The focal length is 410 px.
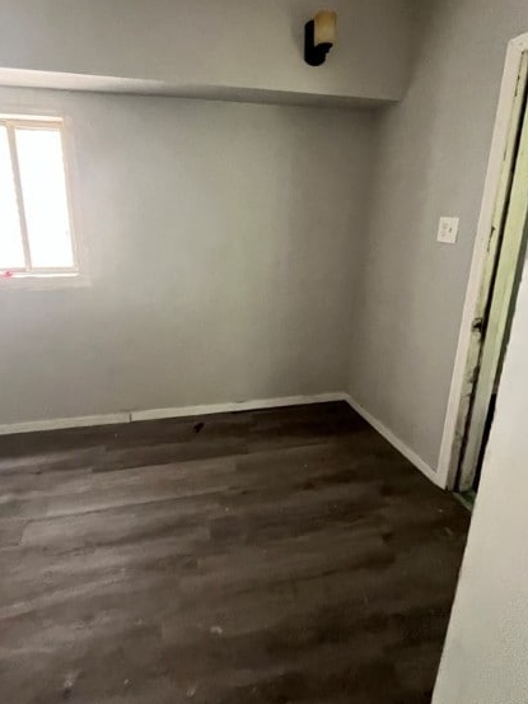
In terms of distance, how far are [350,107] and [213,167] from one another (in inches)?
34.2

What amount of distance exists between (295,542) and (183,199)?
6.03 ft

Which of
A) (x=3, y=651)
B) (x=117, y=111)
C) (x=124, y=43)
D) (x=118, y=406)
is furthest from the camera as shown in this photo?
(x=118, y=406)

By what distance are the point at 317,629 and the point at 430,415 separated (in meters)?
1.19

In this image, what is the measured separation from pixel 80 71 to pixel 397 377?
7.31 ft

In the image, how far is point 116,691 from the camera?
4.08 ft

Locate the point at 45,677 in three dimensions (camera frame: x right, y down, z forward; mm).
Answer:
(-648, 950, 1264)

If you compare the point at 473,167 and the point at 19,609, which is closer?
the point at 19,609

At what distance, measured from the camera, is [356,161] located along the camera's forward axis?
8.12 feet

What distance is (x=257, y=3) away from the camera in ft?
5.93

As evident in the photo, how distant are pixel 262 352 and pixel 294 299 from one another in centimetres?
41

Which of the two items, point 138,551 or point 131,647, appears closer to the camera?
point 131,647

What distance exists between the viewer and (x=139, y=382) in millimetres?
2594

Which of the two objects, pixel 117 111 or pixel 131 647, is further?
pixel 117 111

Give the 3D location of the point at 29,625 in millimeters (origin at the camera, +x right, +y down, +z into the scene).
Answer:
(-779, 897, 1407)

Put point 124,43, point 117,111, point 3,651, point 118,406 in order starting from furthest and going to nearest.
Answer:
1. point 118,406
2. point 117,111
3. point 124,43
4. point 3,651

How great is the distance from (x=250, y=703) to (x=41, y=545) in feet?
3.30

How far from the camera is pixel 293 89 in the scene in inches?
76.8

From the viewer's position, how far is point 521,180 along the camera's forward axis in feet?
5.57

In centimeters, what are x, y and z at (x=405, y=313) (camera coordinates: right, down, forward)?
(78, -23, 234)

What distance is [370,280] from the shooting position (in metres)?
2.63

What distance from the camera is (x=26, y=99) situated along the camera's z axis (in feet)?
6.34

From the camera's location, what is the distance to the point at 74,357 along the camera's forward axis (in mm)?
2412
